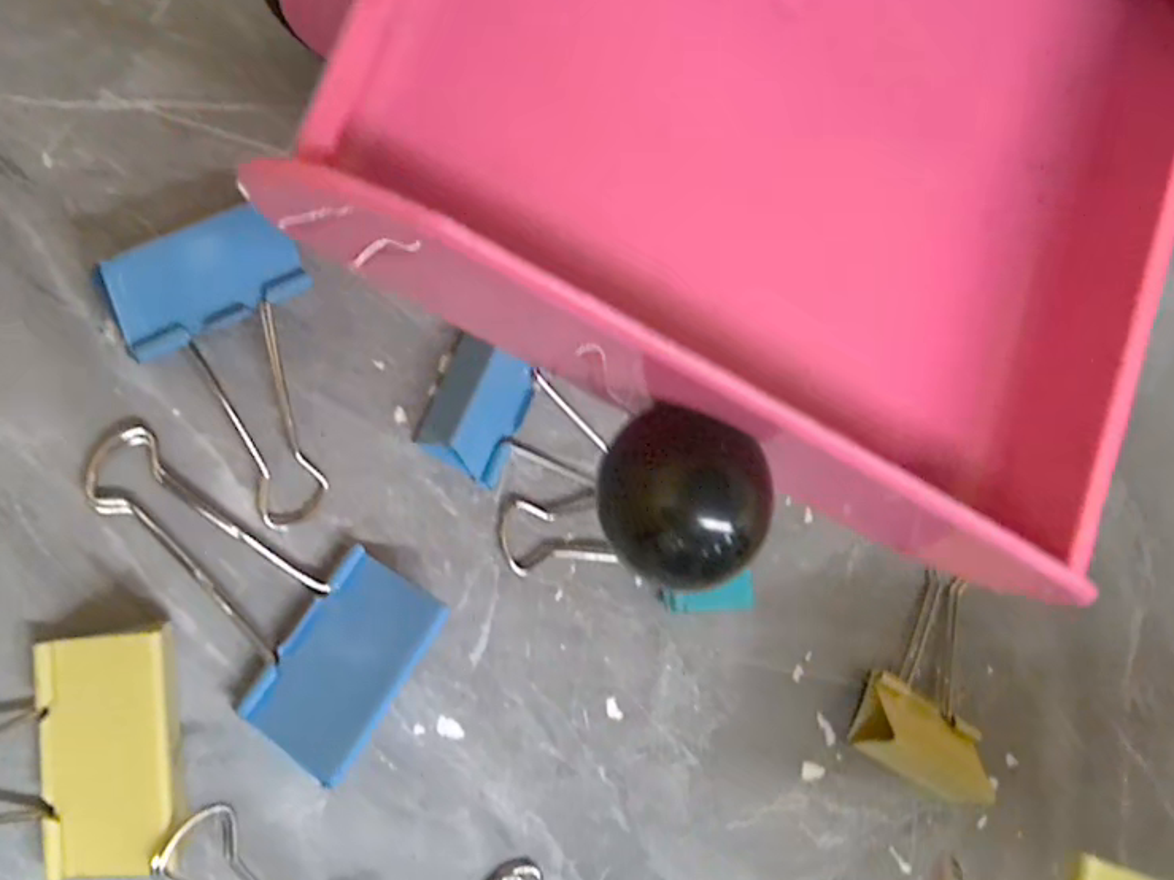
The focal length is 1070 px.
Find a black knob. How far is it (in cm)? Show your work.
Pixel: (683, 482)
Edges: (599, 469), (767, 532)
Apparent size = √((767 − 599)² + (532 − 469)²) = 179 px
Real size ≈ 3.0 cm
Distance from the camera = focal length × real size ÷ apparent size = 1070 × 3.0 ÷ 179 = 17.9 cm
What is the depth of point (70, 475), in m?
0.27
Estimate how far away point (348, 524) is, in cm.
29.5
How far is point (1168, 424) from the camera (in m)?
0.47
